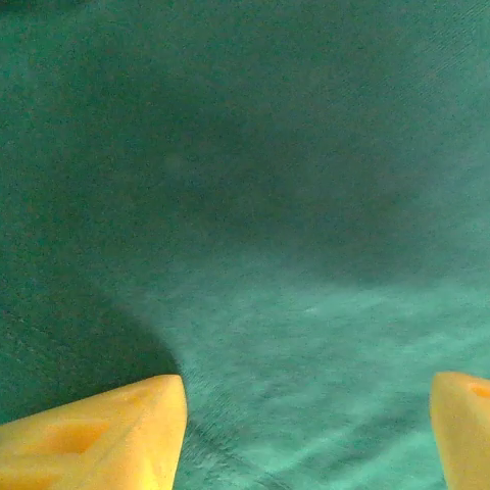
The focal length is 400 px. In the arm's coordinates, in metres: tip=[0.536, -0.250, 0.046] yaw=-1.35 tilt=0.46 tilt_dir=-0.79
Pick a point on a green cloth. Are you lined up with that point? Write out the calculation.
Green cloth: at (304, 206)
Where the gripper would land: (278, 353)
Gap right in the picture: about 0.008 m
Gap up in the picture: about 0.041 m
Picture right, in the arm's axes = (cos(yaw), sin(yaw)) = (cos(-1.35), sin(-1.35)) = (0.219, -0.976)
Picture up, in the arm's axes = (-sin(yaw), cos(yaw)) = (0.976, 0.219)
Move = gap right * picture right + gap up * picture up = 0.008 * (0.219, -0.976) + 0.041 * (0.976, 0.219) = (0.042, 0.001) m
New position = tip + move = (0.536, -0.250) + (0.042, 0.001) = (0.578, -0.249) m
Length of the move = sqrt(0.042^2 + 0.001^2) = 0.042 m
Lined up (within 0.02 m)? 0.042 >= 0.02, so no
